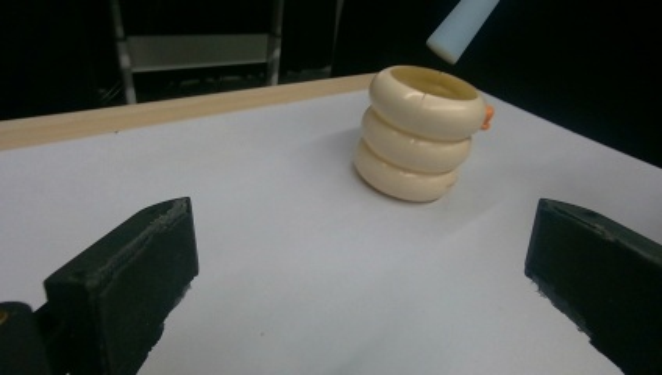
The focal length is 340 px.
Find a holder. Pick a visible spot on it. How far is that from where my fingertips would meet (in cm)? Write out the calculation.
Where the fingertips would meet: pixel (359, 210), depth ≈ 11.4 cm
Holder: pixel (422, 133), depth ≈ 27.1 cm
Ahead = object depth − fingertip depth = 27.1 − 11.4 = 15.7 cm
Right of the fingertips ≈ 6.3 cm
Down from the fingertips ≈ -5.1 cm
Straight-line distance = √(ahead² + right² + down²) = √(15.7² + 6.3² + (-5.1)²) = 17.7 cm
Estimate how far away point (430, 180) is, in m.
0.299
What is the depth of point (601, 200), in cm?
39.0
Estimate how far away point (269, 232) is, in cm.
25.7
